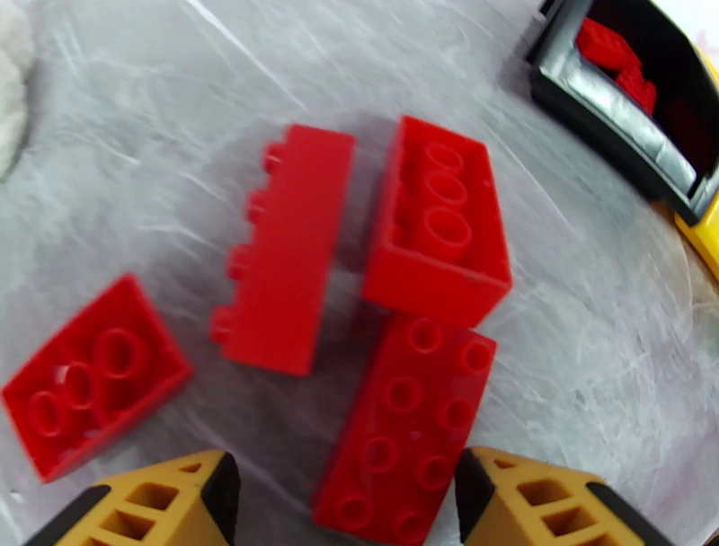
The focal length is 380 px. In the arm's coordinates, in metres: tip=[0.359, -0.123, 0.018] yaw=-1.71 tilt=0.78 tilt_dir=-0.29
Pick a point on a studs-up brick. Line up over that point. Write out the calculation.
Studs-up brick: pixel (409, 422)
Where the gripper would land: (357, 466)
Gap right in the image ≈ 0.012 m
Gap up in the image ≈ 0.012 m
Image right, in the arm's axes = (cos(yaw), sin(yaw)) = (cos(-1.71), sin(-1.71)) = (-0.139, -0.990)
Image up, in the arm's axes = (-sin(yaw), cos(yaw)) = (0.990, -0.139)
Move = gap right × image right + gap up × image up = 0.012 × (-0.139, -0.990) + 0.012 × (0.990, -0.139) = (0.010, -0.014) m
New position = tip + move = (0.359, -0.123) + (0.010, -0.014) = (0.369, -0.137) m
Length of the move = √(0.010² + (-0.014)²) = 0.017 m
Already lined up (within 0.02 m)? 0.017 < 0.02, so yes
